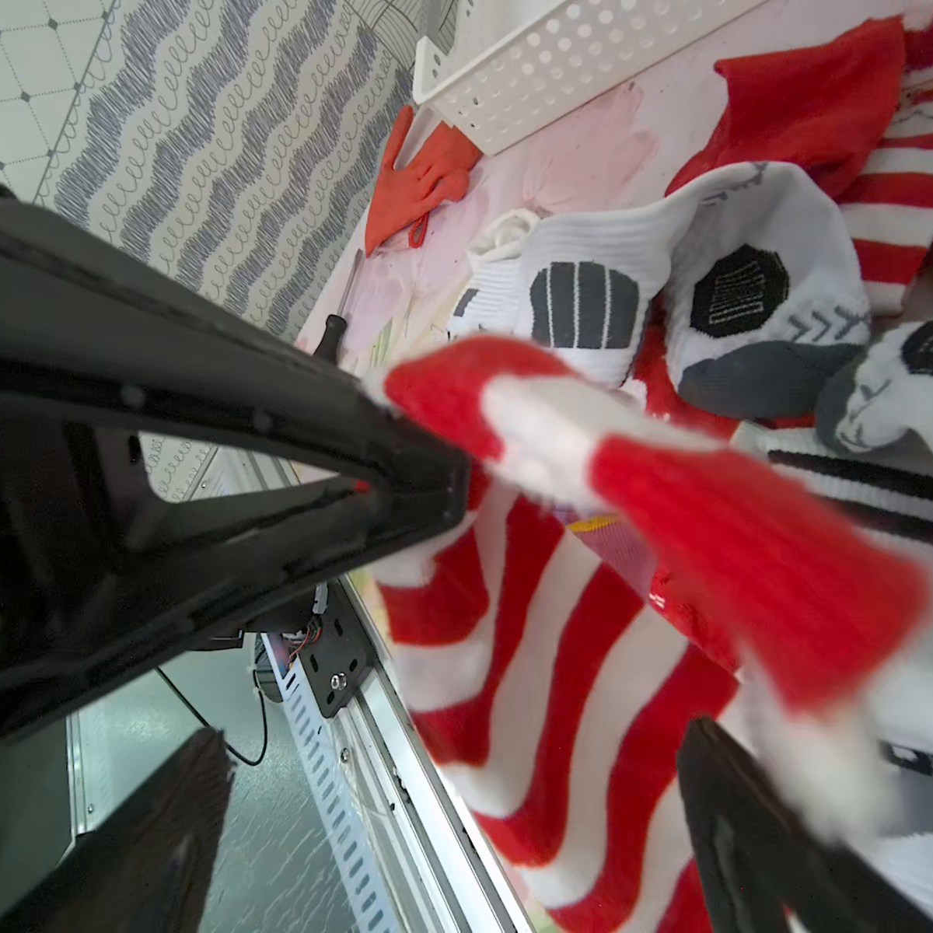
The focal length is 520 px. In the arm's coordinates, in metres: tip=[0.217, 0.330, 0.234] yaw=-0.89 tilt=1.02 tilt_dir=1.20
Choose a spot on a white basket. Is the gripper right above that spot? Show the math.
White basket: at (533, 56)
Where the gripper would land: (473, 750)
Gap right in the picture ~ -0.041 m (measured in the arm's xy plane; from this camera angle, the point appears right of the landing spot)
Gap up in the picture ~ 0.386 m
Picture right, in the arm's axes = (cos(yaw), sin(yaw)) = (cos(-0.89), sin(-0.89)) = (0.629, -0.777)
Picture up, in the arm's axes = (-sin(yaw), cos(yaw)) = (0.777, 0.629)
Move = gap right * picture right + gap up * picture up = -0.041 * (0.629, -0.777) + 0.386 * (0.777, 0.629) = (0.274, 0.275) m
Goal = tip + move = (0.217, 0.330) + (0.274, 0.275) = (0.491, 0.605) m
Distance to move = sqrt(0.274**2 + 0.275**2) = 0.388 m
Lined up (within 0.02 m)? 0.388 >= 0.02, so no
